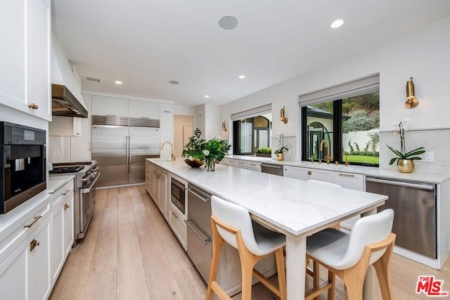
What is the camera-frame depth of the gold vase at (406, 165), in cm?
220.9
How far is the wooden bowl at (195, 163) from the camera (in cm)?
273.0
